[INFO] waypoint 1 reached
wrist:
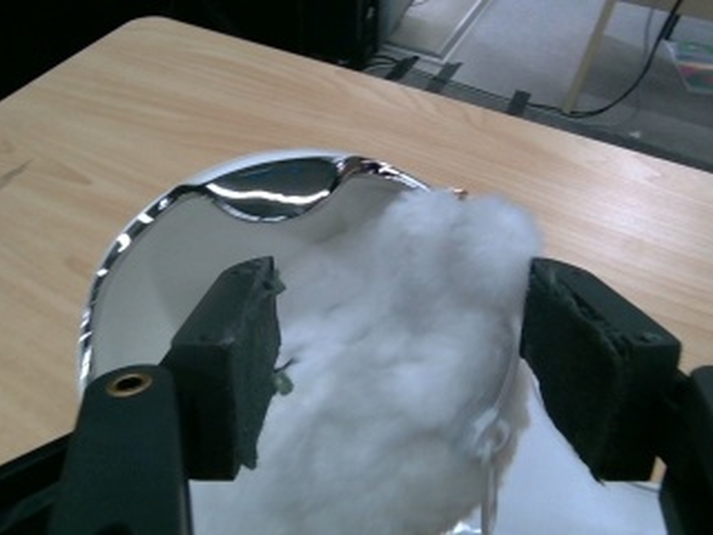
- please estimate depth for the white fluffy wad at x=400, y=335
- Depth: 10.9 centimeters.
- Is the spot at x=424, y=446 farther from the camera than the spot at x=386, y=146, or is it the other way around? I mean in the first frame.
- That would be the spot at x=386, y=146.
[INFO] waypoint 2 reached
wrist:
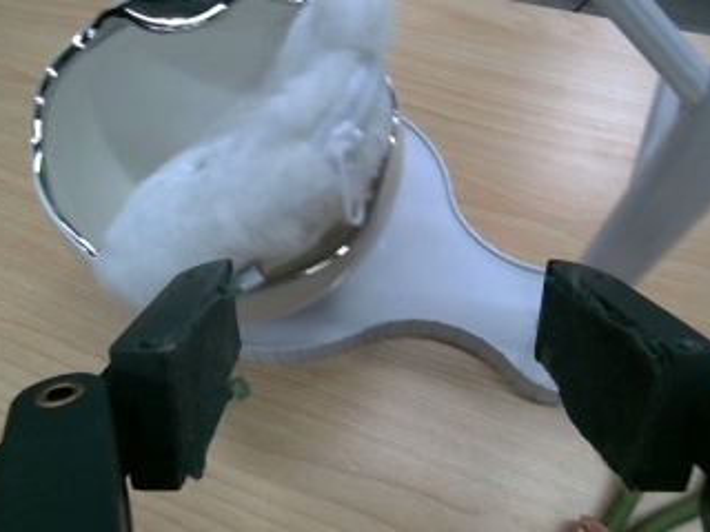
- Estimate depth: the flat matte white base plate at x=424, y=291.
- Depth: 22.1 centimeters.
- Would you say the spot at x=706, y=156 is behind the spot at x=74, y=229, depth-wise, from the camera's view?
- no
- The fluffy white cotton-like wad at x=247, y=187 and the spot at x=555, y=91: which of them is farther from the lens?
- That would be the spot at x=555, y=91.
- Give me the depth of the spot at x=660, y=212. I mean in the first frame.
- 30.1 centimeters.
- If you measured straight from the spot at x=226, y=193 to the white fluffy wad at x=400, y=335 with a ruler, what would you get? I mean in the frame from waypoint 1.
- Estimated: 7.3 centimeters.
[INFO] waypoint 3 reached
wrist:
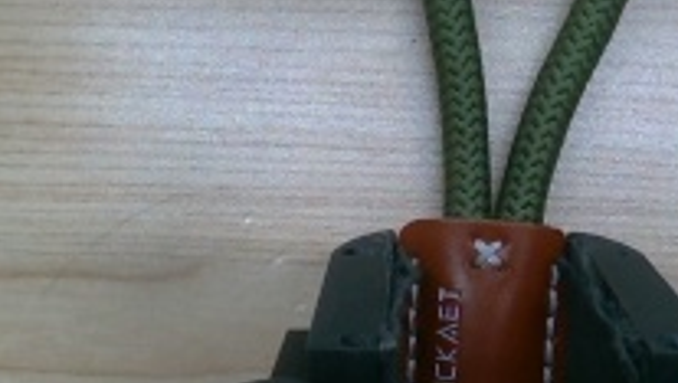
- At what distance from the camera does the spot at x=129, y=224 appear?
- I'd estimate 11.6 centimeters.
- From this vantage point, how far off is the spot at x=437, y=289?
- Looks like 8.6 centimeters.
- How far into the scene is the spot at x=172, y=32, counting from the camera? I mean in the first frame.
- 43.3 centimeters, roughly.
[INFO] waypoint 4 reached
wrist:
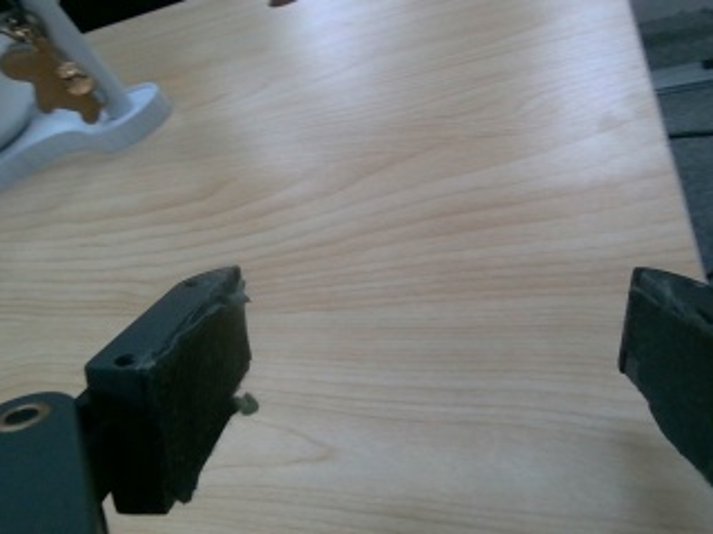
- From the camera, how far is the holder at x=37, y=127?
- Approximately 39.1 centimeters.
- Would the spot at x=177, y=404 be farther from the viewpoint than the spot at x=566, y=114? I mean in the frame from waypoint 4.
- no
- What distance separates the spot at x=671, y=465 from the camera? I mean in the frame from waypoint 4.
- Close to 10.5 centimeters.
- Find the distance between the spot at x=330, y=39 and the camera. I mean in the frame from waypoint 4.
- The depth is 33.4 centimeters.
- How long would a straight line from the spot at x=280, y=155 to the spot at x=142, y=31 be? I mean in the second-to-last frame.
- Somewhere around 2.9 centimeters.
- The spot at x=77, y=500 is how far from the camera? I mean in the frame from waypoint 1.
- 4.8 centimeters.
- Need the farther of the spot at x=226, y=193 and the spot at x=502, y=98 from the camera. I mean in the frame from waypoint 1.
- The farther one is the spot at x=502, y=98.
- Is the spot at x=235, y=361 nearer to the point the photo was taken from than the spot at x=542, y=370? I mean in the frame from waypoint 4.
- yes
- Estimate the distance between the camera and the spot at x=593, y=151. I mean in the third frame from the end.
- About 27.9 centimeters.
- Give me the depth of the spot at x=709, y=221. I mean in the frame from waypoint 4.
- Approximately 88.4 centimeters.
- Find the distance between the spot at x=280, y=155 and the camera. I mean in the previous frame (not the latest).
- 11.4 centimeters, roughly.
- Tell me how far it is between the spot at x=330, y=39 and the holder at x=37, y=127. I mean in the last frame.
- It comes to 24.0 centimeters.
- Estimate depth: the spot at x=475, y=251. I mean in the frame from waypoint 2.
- It's about 23.3 centimeters away.
